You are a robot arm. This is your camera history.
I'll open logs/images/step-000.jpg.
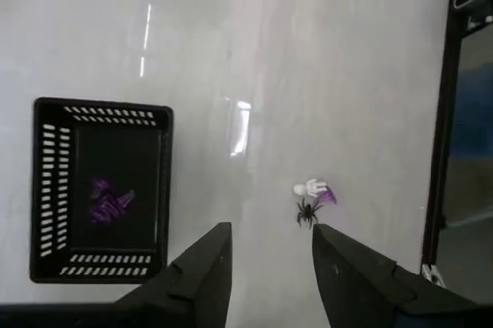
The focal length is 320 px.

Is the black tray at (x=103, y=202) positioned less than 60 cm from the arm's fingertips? yes
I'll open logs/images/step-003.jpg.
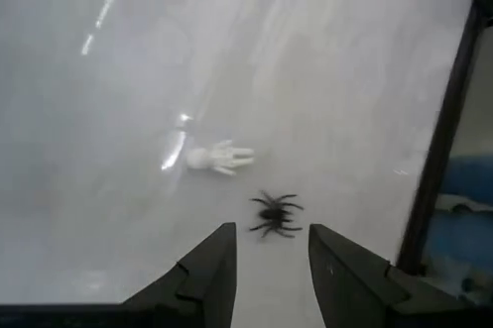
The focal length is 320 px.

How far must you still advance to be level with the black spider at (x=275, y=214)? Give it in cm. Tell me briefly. About 7.7 cm, forward only.
